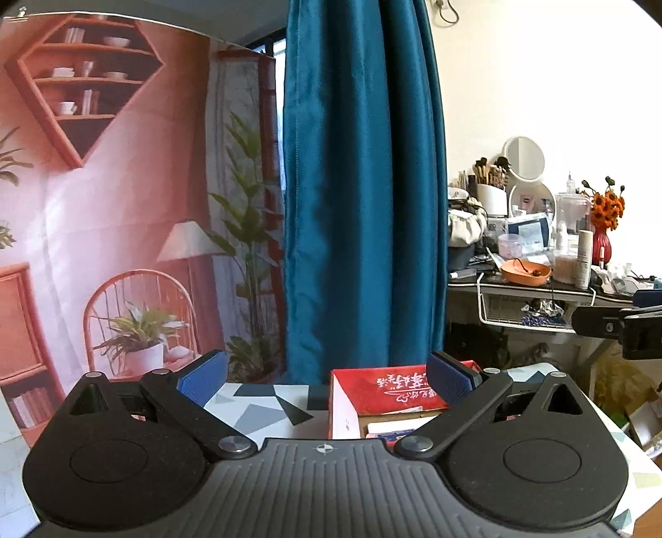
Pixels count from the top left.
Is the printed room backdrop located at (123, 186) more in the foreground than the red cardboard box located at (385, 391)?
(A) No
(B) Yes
(A) No
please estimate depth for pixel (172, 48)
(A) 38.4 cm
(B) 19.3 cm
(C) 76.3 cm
(C) 76.3 cm
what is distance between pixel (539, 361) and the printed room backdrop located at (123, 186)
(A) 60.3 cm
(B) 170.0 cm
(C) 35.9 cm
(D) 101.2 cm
(B) 170.0 cm
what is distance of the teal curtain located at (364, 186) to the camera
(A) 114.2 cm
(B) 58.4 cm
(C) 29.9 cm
(B) 58.4 cm
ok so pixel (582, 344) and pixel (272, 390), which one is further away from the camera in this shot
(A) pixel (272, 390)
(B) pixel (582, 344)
(B) pixel (582, 344)
